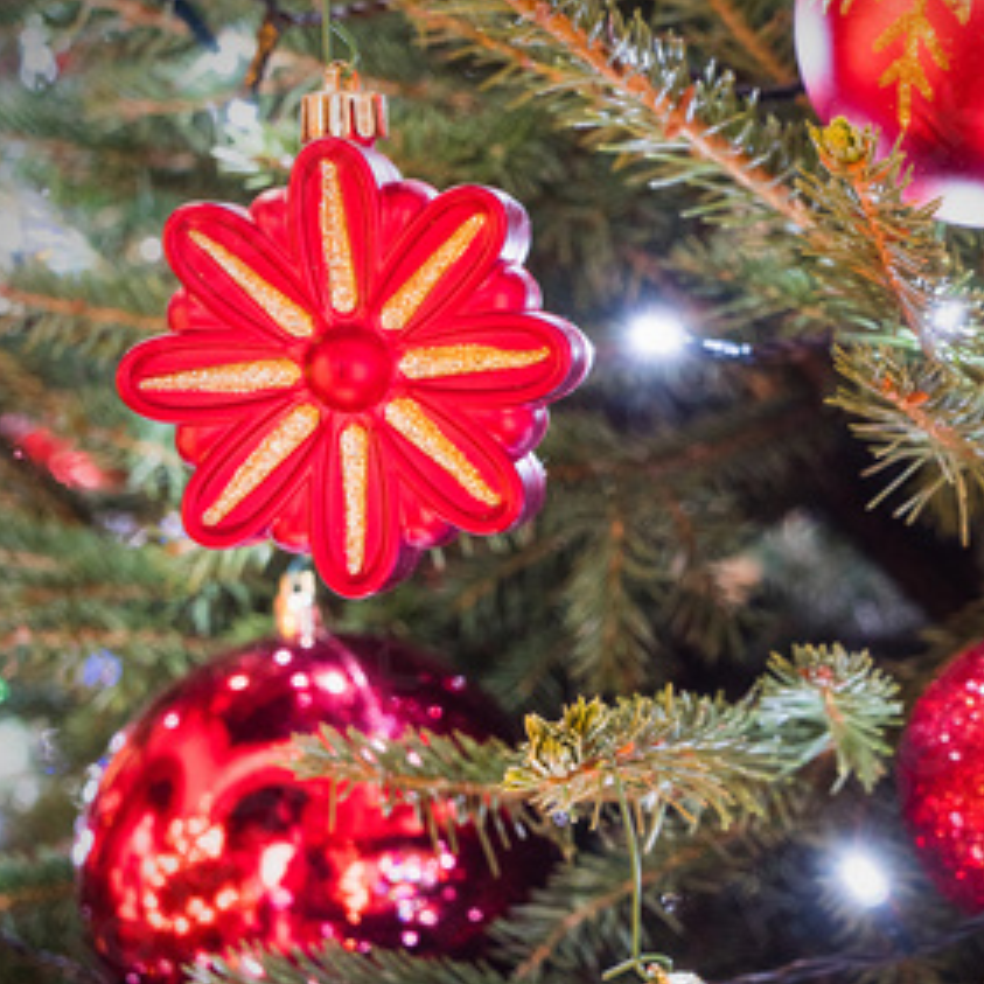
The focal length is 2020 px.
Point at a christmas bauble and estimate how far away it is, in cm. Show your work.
Pixel: (355, 365)
Edge pixels: (313, 96), (404, 572)
Apparent size = √((404 - 313)² + (572 - 96)²) = 485 px
Real size ≈ 11.1 cm
Depth = focal length · real size / apparent size = 2020 · 11.1 / 485 = 46.2 cm
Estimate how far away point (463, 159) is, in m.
0.560
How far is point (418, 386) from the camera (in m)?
0.459
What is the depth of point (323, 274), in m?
0.456
